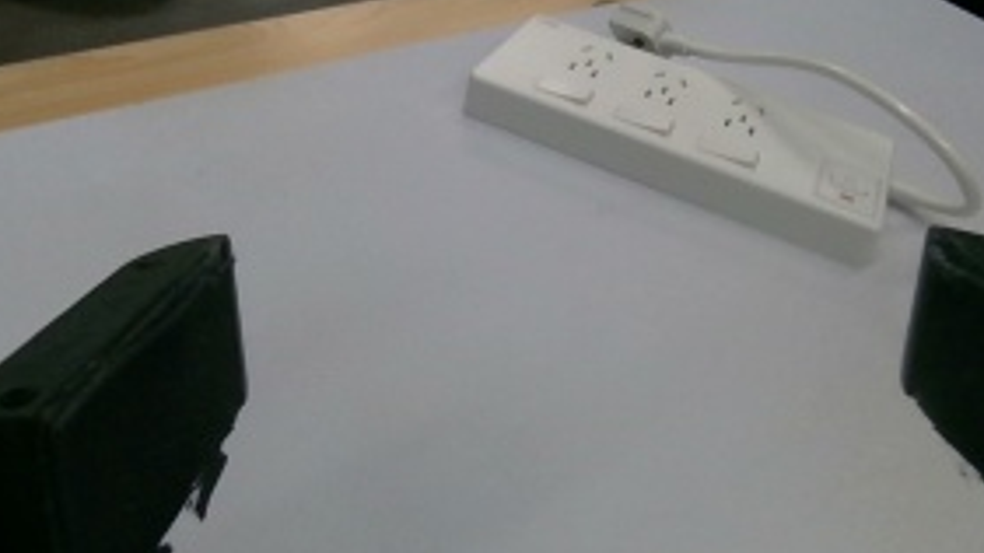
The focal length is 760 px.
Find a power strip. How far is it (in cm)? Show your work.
Location: (779, 166)
Opposite edges: (486, 57), (883, 206)
Apparent size = sqrt((883 - 486)^2 + (206 - 57)^2) = 424 px
Actual size: about 21.0 cm
Depth = focal length * actual size / apparent size = 760 * 21.0 / 424 = 37.6 cm
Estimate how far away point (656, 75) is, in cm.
41.9
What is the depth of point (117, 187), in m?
0.339
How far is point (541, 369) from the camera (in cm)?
29.2
